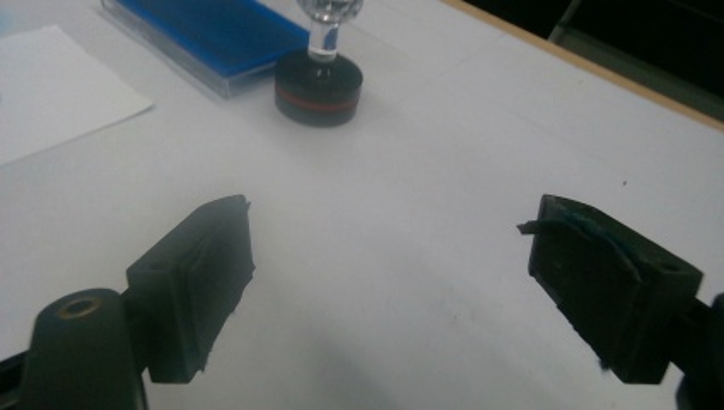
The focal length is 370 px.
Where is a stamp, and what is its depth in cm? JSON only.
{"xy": [318, 77], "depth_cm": 20.9}
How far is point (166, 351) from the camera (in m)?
0.067
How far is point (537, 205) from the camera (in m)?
0.216
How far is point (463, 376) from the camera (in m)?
0.141
